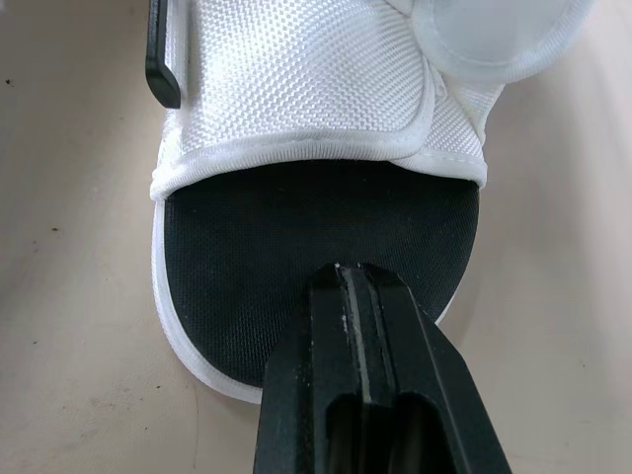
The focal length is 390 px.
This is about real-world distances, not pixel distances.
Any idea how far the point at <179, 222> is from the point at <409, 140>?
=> around 0.060 m
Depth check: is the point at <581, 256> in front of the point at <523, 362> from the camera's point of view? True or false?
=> false
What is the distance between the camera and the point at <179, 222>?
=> around 0.091 m
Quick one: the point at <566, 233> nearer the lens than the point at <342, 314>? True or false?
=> false
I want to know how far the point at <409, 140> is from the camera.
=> around 0.096 m
